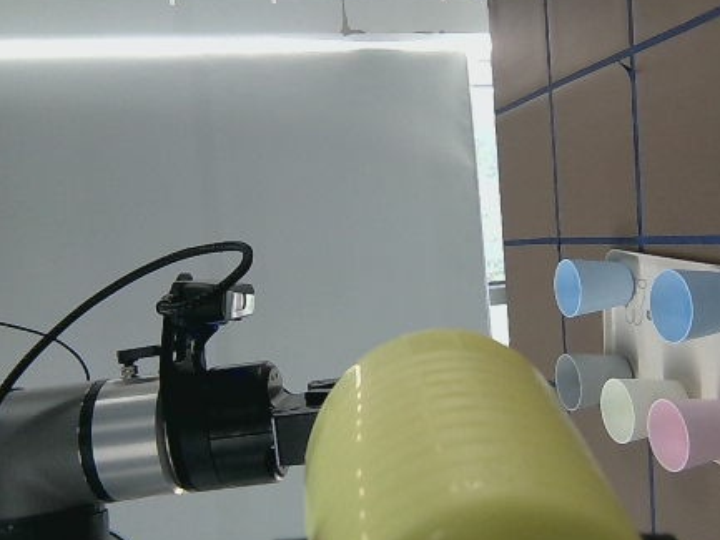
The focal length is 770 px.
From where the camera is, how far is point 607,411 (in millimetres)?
920

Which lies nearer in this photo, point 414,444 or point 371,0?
point 414,444

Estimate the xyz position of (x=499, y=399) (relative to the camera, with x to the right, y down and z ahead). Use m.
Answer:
(0.028, 0.026, 0.152)

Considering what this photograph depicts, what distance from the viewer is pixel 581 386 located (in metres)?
0.995

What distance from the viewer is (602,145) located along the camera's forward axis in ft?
3.439

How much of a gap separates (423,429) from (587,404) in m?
0.912

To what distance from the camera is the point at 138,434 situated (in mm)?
437

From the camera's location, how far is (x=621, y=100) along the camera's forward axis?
996 millimetres

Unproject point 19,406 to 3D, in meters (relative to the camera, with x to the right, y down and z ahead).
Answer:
(-0.194, 0.078, 0.453)

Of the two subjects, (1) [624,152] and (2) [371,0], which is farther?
(2) [371,0]

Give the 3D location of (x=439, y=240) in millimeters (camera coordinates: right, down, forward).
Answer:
(263, -99, 2541)

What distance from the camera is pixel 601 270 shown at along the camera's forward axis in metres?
0.982

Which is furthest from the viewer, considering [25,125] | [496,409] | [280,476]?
[25,125]

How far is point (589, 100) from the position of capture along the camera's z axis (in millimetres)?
1077

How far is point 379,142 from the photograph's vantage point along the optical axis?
8.150 feet

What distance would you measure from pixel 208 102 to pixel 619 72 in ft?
5.276

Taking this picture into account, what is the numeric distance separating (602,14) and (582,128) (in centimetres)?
16.0

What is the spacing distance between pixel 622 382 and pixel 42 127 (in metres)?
1.944

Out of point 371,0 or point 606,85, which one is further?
point 371,0

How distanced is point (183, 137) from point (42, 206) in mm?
450

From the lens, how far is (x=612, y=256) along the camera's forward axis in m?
1.031

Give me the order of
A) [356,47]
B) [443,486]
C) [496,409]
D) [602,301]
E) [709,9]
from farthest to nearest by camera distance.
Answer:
1. [356,47]
2. [602,301]
3. [709,9]
4. [496,409]
5. [443,486]

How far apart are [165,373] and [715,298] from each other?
1.790ft
